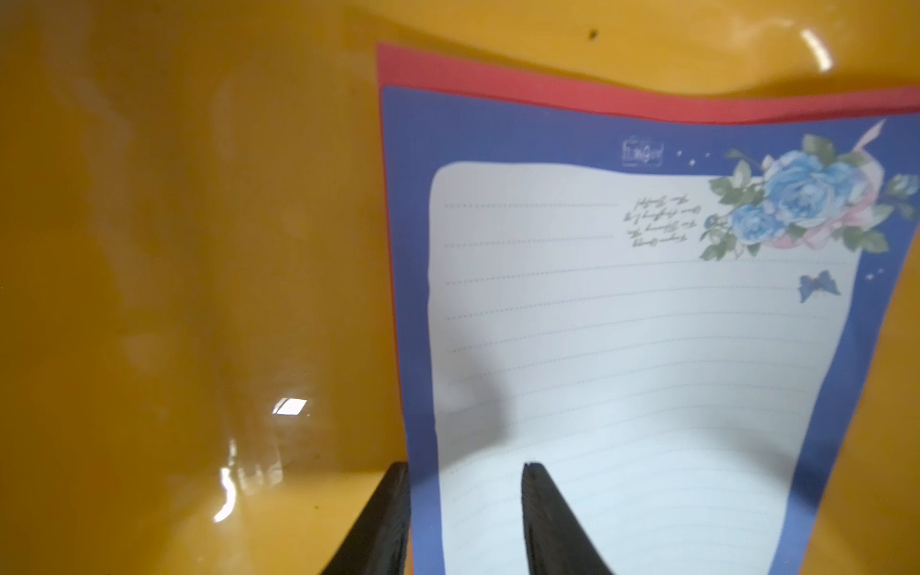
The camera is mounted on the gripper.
### Please state the horizontal and vertical adjustment that aligns the gripper's axis with the red sheet at 497,84.
The move is 8 millimetres right and 95 millimetres up.

### From the tips of the fingers, how far forward along the approach axis is the red sheet at 497,84?
Something like 28 millimetres.

